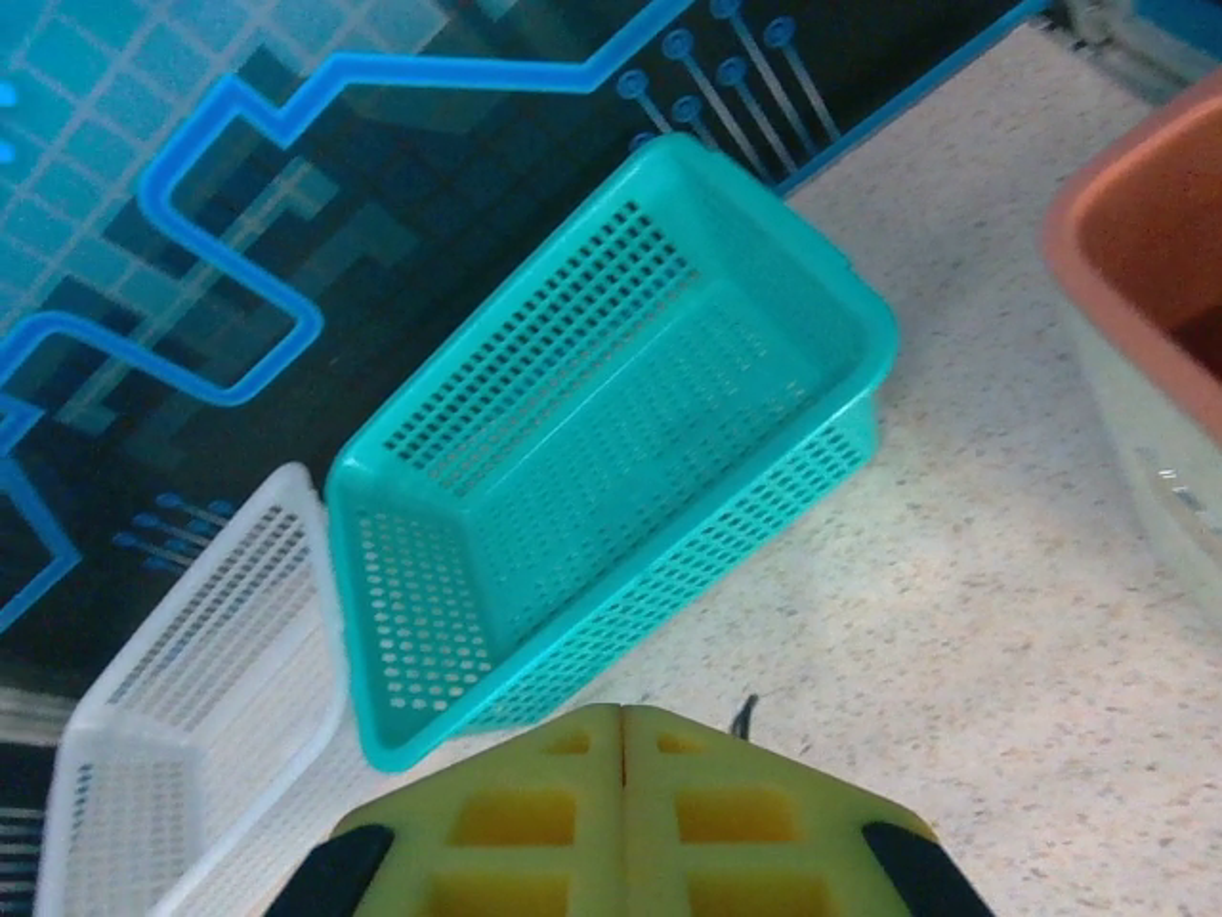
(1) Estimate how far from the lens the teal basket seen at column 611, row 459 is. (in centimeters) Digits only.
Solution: 52.7
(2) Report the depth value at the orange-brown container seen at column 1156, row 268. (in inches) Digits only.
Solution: 7.9
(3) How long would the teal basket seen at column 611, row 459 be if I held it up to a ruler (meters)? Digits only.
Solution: 0.355
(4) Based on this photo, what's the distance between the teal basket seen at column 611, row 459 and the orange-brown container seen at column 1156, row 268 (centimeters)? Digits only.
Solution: 36.2
